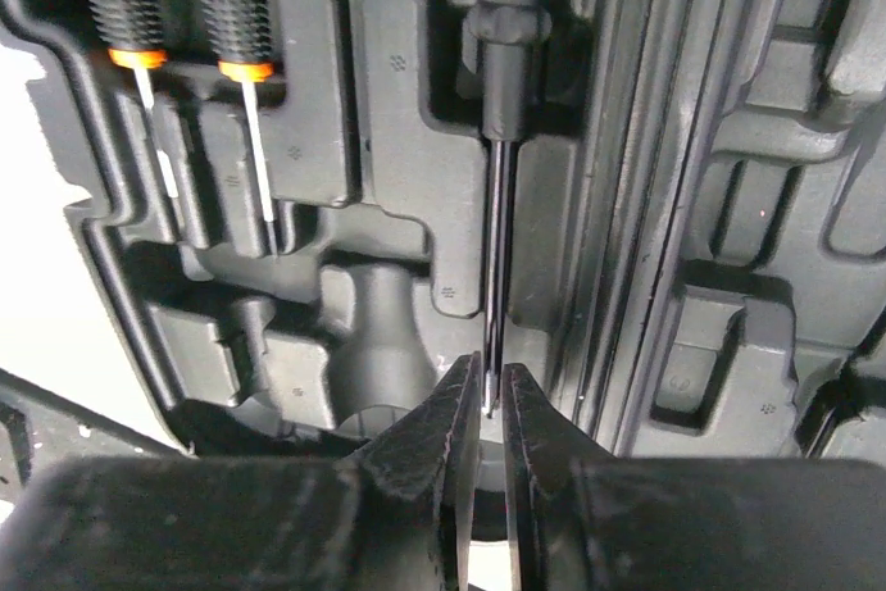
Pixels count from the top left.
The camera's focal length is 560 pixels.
(1) After a horizontal flip (left swapped with right), which half of the image would the part of the tool case at (775, 278) be in, left or right?
Solution: left
(2) With x increasing rightward, is the step dx from the image centre to the tool case at (775, 278) positive?
Solution: yes
